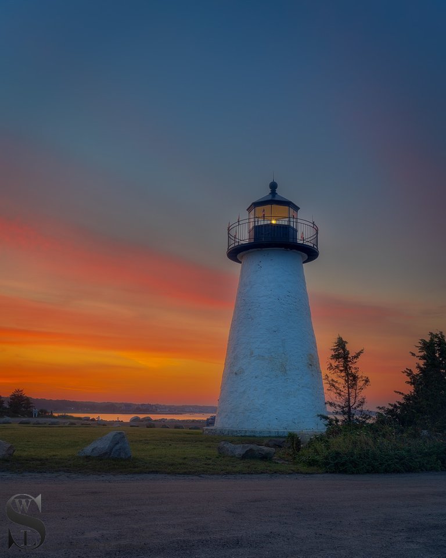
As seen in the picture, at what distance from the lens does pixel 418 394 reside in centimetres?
2770

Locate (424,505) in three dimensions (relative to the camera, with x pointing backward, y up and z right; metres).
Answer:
(-10.93, -5.00, 4.45)

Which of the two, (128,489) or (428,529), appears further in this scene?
(128,489)

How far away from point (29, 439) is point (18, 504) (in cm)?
1173

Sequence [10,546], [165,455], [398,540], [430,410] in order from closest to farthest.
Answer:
[10,546]
[398,540]
[165,455]
[430,410]

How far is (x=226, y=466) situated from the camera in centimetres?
1535

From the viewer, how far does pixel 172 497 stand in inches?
415

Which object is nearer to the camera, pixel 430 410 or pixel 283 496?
pixel 283 496

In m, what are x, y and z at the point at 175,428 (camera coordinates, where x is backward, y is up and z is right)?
(-36.47, -10.99, -3.54)

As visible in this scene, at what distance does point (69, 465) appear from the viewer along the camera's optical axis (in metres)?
13.9

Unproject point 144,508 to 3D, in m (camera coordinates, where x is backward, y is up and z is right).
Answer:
(-9.39, -4.36, -1.48)

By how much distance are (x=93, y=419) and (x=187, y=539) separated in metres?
43.8

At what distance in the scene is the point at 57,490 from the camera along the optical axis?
10766 millimetres

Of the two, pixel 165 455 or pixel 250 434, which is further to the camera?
pixel 250 434

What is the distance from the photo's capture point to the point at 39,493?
10227 millimetres

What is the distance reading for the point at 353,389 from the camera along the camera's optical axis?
28328 mm

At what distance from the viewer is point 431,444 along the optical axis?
59.3ft

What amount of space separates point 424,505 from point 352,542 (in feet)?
12.7

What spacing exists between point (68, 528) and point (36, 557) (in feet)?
4.55

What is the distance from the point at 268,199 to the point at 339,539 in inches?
947

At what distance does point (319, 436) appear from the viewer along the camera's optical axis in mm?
19375

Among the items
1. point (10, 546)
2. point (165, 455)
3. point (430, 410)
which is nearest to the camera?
point (10, 546)

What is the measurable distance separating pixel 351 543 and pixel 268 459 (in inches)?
376
